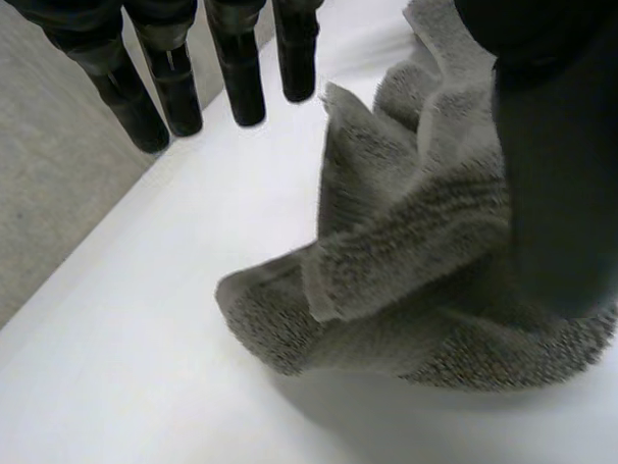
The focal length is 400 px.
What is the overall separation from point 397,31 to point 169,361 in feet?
1.486

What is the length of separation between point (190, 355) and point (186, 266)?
0.406ft

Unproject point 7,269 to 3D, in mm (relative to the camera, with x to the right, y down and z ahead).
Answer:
(-499, 63, 651)

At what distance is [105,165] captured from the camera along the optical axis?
2.372 ft

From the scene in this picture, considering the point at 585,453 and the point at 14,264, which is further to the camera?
the point at 14,264

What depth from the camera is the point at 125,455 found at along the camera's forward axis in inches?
10.75

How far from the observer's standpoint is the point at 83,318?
0.474m

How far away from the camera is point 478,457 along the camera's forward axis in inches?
6.83

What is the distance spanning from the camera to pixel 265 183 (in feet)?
1.425

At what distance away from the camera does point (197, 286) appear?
371 millimetres

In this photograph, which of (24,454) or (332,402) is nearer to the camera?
(332,402)

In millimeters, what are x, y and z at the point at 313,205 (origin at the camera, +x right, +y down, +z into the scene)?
(4, -23, 357)

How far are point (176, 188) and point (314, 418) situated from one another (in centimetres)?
45.6

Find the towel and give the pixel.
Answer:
(406, 257)

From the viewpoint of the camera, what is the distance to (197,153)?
646 mm

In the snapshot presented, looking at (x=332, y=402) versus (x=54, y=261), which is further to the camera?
(x=54, y=261)

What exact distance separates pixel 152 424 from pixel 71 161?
57.0 centimetres

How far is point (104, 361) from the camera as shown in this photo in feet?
1.227
